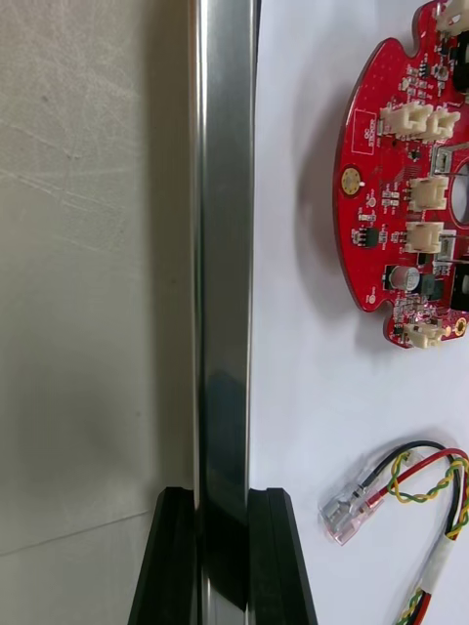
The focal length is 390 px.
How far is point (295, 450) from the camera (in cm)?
12.5
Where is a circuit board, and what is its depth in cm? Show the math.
Position in the image: (410, 176)
Edge pixels: (400, 43), (400, 347)
Span in pixels = 347 - 43 = 304 px
Real span: about 8.7 cm
Distance from the camera = focal length * real span / span in pixels = 390 * 8.7 / 304 = 11.2 cm
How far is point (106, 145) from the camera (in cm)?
8.8
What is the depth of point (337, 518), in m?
0.13
